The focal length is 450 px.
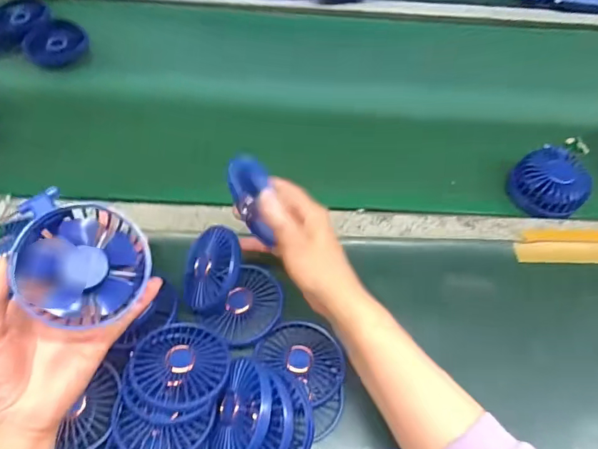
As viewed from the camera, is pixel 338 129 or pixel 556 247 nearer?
pixel 556 247

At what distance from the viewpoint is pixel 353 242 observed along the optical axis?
0.518 m

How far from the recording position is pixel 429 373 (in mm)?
360

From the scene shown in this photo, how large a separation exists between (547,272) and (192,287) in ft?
1.299

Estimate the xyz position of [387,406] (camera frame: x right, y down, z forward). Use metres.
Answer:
(0.071, 0.146, 0.368)

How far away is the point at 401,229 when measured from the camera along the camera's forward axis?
54.3cm

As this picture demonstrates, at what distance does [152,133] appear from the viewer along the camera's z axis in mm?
734

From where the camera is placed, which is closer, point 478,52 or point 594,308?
point 594,308

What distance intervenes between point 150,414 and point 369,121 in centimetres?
58.0

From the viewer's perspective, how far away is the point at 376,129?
783 millimetres

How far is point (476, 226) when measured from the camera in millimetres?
549

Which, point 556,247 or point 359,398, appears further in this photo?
point 556,247

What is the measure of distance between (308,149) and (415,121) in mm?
186

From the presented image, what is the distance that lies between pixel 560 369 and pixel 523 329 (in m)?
0.053

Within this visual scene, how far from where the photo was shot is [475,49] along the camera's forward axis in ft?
2.394

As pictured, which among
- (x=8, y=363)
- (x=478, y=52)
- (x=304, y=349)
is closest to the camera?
(x=8, y=363)

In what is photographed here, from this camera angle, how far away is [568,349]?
49.7 centimetres

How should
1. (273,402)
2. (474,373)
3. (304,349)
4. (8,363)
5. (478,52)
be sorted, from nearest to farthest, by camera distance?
(8,363) < (273,402) < (304,349) < (474,373) < (478,52)

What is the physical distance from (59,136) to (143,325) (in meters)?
0.368

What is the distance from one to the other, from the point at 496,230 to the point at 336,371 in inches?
10.26

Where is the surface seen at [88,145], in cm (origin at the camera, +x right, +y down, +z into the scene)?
(-32.1, -12.1, 68.2)

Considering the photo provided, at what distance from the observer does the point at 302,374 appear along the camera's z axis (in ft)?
1.414

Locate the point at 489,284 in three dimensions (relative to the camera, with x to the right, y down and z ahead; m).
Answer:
(0.218, 0.068, 0.526)
